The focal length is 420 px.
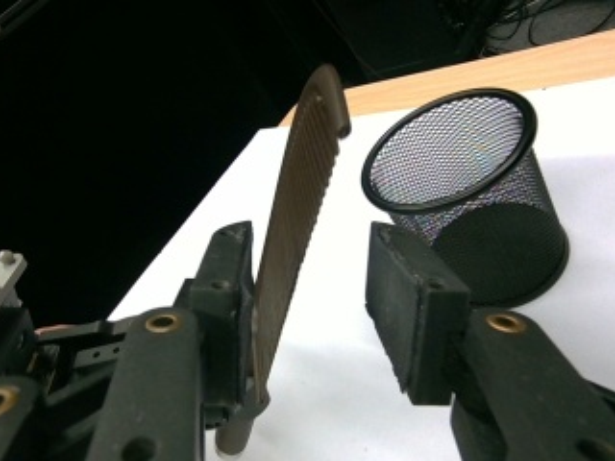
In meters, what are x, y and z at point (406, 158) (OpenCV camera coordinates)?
(0.060, -0.044, 0.261)

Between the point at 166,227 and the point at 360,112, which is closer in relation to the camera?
the point at 360,112

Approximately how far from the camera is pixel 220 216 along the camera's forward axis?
0.529m

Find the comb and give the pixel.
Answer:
(293, 219)

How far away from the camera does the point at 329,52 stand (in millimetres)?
1511

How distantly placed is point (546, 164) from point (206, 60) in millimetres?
1271

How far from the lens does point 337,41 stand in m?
1.522

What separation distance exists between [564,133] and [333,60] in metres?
1.339

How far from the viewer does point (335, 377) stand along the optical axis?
0.932 feet

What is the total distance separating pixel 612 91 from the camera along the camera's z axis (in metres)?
0.316

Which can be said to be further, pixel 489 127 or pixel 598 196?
pixel 598 196

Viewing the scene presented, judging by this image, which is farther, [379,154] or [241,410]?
[379,154]

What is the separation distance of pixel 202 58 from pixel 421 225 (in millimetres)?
1319

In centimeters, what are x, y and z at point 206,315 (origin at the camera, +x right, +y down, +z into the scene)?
(-1.8, 1.5, 7.3)

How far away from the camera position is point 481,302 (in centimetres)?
25.4

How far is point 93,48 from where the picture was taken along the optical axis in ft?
3.569

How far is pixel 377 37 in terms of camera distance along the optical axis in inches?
62.83

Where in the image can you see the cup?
[469, 183]

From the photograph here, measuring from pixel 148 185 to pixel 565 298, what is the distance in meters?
1.215
